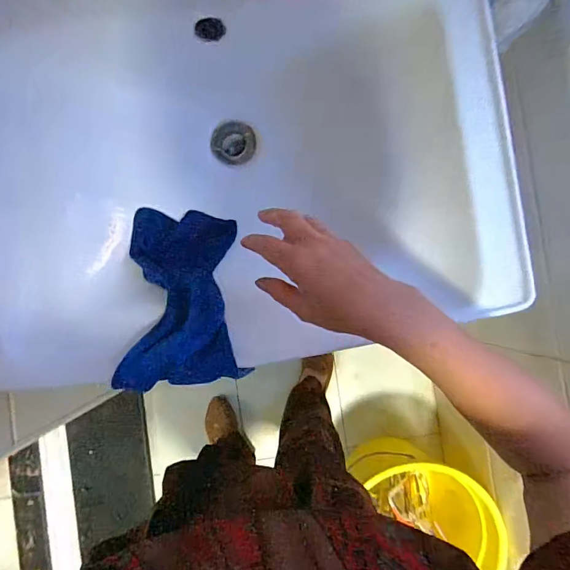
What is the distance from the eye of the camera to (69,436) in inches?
47.64

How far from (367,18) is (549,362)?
58.6 cm

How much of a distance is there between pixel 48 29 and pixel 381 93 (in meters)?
0.349

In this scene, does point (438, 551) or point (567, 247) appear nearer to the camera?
point (438, 551)

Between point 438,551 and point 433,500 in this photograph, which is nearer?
point 438,551

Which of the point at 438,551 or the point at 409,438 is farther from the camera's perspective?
the point at 409,438

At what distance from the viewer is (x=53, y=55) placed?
432mm

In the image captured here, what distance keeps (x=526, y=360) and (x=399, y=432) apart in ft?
1.906

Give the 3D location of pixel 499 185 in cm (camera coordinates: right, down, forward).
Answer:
(22.7, -10.6, 43.9)

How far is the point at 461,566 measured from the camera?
26.9 cm

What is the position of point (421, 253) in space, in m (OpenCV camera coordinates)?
(0.144, -0.033, 0.438)

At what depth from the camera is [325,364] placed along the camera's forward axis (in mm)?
1207

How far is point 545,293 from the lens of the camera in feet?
2.196

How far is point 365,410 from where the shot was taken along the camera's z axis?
1.244m

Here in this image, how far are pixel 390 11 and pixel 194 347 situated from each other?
404 mm

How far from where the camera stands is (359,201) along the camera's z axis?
1.552 feet

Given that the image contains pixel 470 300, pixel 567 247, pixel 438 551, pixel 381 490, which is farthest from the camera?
pixel 381 490

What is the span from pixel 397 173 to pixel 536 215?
1.169 feet

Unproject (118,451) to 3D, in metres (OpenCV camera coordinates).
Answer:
(-0.487, 0.489, 1.213)

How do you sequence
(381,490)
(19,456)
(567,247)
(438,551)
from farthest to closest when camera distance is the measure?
(19,456) → (381,490) → (567,247) → (438,551)

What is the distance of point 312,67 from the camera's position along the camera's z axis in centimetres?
46.9

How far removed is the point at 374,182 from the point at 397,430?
0.953 m

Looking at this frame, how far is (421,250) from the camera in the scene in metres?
0.438
